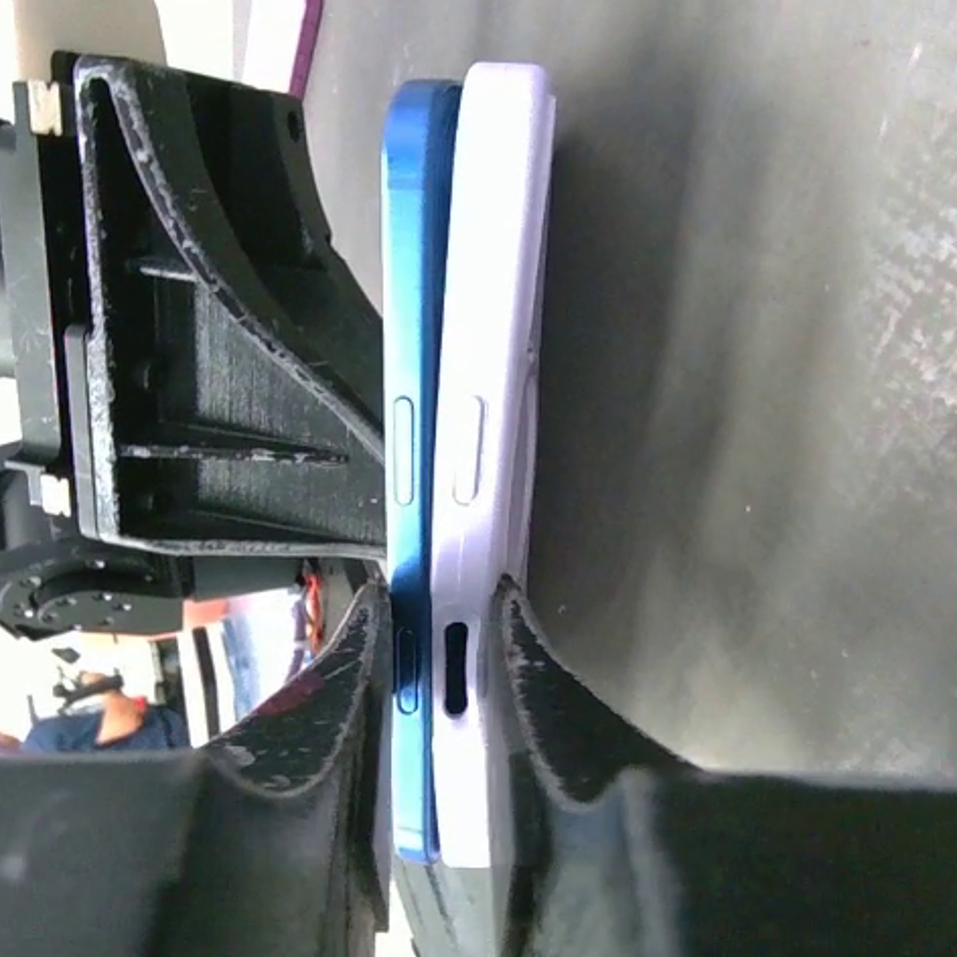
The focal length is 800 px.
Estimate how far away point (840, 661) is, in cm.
12.1
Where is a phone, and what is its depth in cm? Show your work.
Pixel: (483, 461)
Endpoints: (459, 867), (507, 63)
Size in the image = √((507 − 459)² + (867 − 63)²) = 805 px
Physical size ≈ 13.5 cm
Depth = focal length × physical size / size in the image = 800 × 13.5 / 805 = 13.4 cm
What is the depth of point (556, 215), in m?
0.177
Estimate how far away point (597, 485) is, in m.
0.176
